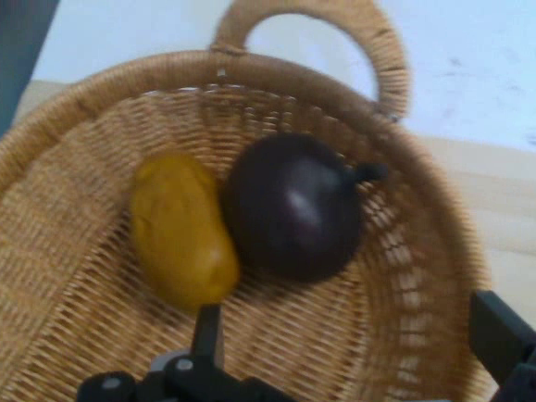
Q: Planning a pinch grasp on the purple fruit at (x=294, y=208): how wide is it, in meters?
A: 0.075 meters
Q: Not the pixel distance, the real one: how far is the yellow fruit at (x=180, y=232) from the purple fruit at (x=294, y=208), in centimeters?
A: 5.9 centimeters
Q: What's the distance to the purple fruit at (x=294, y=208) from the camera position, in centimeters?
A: 27.0 centimeters
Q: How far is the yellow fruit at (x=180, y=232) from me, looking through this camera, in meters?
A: 0.281 meters
